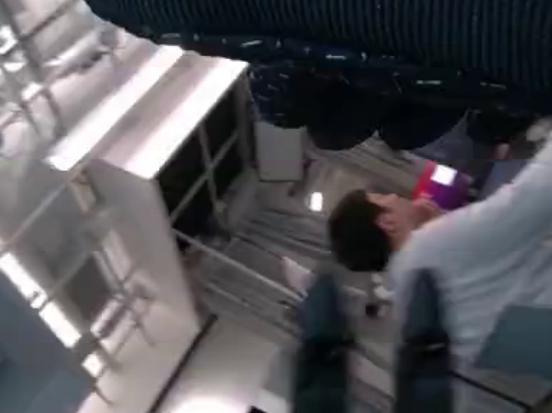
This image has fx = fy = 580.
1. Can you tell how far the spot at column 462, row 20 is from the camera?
6.8 centimeters from the camera.
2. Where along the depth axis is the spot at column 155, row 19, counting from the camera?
Maybe 8.8 centimeters.
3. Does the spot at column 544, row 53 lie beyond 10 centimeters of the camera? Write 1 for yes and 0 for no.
0
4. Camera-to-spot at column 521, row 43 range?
Roughly 6.6 centimeters from the viewpoint.
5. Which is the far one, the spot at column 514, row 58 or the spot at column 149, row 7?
The spot at column 149, row 7.
